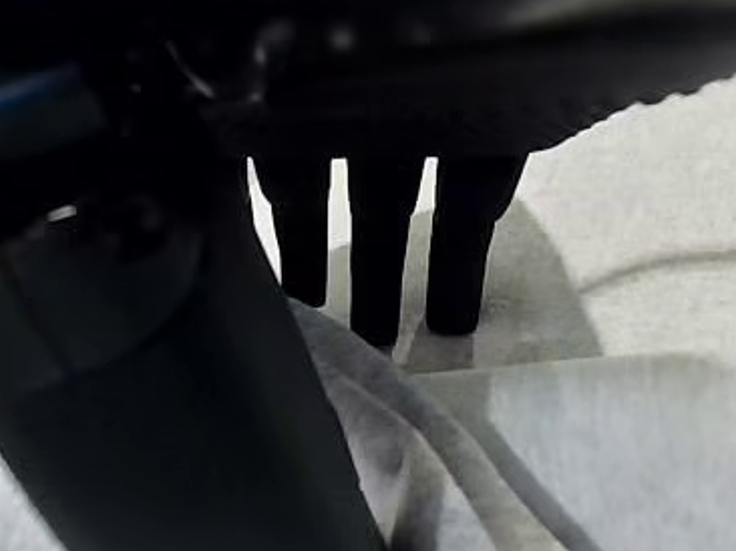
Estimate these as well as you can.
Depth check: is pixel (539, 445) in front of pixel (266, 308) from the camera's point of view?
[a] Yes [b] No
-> b
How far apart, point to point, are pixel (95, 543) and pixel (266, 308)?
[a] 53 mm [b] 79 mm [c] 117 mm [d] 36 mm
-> d
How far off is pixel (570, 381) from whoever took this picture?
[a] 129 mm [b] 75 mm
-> a
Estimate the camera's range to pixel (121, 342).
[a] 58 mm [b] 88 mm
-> a
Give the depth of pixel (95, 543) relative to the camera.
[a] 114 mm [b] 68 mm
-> b
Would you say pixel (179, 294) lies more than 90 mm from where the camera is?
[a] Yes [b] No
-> b
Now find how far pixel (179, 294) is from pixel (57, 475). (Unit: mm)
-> 26 mm
